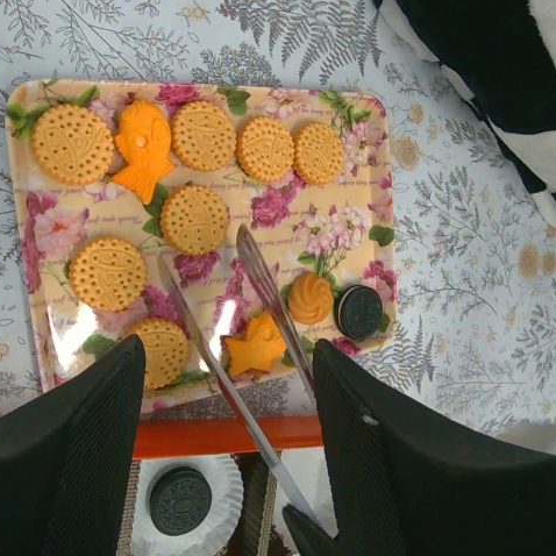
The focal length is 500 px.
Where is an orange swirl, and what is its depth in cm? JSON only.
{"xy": [312, 299], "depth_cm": 39.3}
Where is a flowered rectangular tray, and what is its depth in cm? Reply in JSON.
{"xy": [322, 227], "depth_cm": 40.9}
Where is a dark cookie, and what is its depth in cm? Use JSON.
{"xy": [360, 303], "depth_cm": 42.1}
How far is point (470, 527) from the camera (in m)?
0.056
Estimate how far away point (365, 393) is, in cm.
10.1
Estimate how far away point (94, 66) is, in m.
0.316
